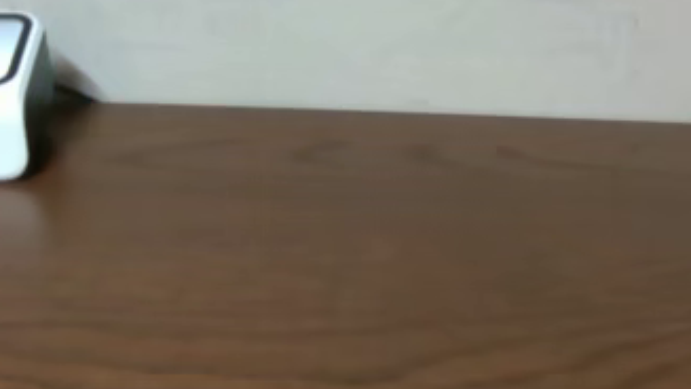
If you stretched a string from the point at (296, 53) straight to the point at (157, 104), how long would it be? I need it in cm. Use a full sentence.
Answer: In the real scene, the point at (296, 53) and the point at (157, 104) are separated by 13.2 centimeters, point to point.
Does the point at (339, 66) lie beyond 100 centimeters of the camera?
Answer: no
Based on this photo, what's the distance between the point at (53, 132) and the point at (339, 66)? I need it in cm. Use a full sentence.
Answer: The point at (339, 66) lies at a distance from the point at (53, 132) of about 23.8 centimeters.
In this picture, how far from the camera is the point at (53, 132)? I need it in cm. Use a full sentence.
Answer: The depth at the point at (53, 132) is 55.1 centimeters.
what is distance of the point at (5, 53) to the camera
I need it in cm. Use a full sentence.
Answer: The point at (5, 53) lies at roughly 48.8 centimeters from the camera.
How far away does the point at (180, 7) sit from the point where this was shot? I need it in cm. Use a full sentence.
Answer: The range from the camera to the point at (180, 7) is 56.1 centimeters.
